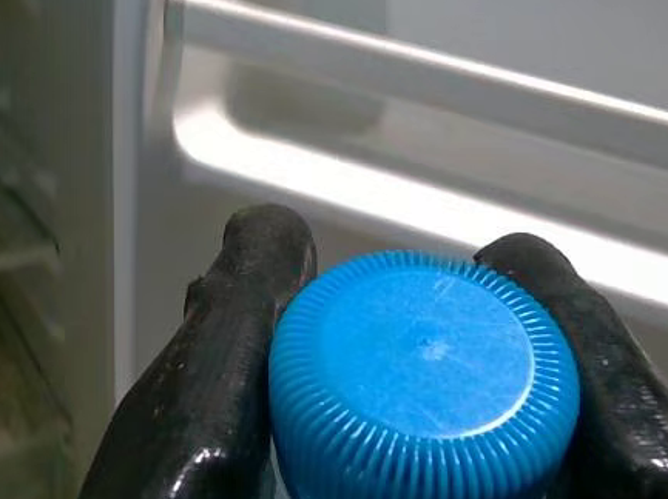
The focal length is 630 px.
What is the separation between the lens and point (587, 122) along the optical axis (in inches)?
5.87

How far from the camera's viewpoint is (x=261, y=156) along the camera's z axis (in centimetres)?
17.8

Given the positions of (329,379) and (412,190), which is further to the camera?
(412,190)

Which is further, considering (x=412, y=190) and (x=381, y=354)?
(x=412, y=190)

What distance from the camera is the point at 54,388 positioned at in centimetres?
53.4

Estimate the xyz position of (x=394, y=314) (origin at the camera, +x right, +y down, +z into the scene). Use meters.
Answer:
(0.007, 0.007, 0.068)

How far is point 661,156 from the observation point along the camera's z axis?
149 mm

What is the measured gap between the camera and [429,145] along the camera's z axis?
17.6cm

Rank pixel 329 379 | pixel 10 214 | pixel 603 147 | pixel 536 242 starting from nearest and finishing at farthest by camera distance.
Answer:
pixel 329 379 < pixel 536 242 < pixel 603 147 < pixel 10 214

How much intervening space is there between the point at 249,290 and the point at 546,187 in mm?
121

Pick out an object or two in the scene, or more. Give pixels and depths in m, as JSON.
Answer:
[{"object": "blue cap", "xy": [423, 398], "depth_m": 0.061}]

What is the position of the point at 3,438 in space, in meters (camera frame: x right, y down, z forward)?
(-0.263, 0.150, 0.495)

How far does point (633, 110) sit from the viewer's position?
141mm

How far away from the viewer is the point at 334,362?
6.4cm

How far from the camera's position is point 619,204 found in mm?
164

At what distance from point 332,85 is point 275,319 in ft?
0.39

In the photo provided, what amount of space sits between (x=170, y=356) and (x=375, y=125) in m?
0.13
